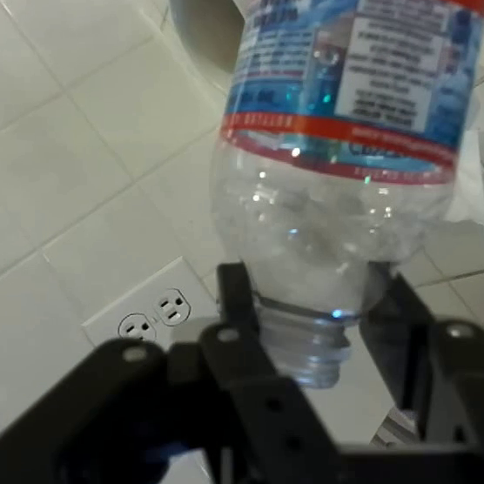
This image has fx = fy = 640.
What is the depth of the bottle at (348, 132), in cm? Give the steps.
Actual size ≈ 5.4 cm
Edges: (226, 105), (456, 157)
Size in pixels = √((456 - 226)² + (157 - 105)²) = 236 px
Depth = focal length · actual size / size in pixels = 640 · 5.4 / 236 = 14.6 cm
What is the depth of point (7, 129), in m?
0.587
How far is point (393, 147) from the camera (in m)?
0.135
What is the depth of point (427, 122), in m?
0.136
